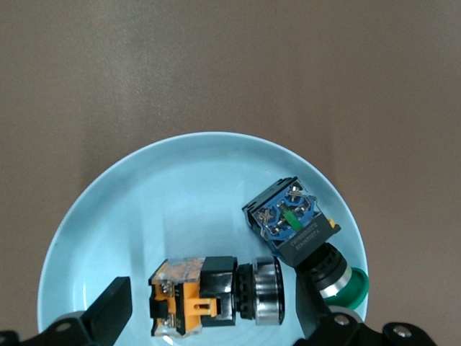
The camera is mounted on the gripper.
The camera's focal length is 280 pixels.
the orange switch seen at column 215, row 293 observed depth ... 13.2 cm
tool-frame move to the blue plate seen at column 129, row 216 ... 5.0 cm left, 3.9 cm up and 0.0 cm forward
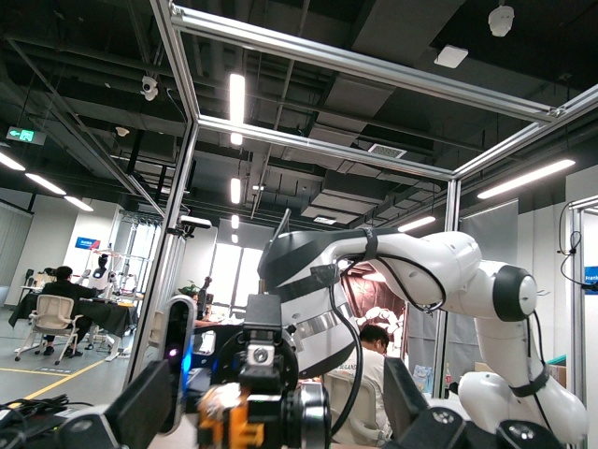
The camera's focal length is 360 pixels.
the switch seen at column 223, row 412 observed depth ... 20.6 cm
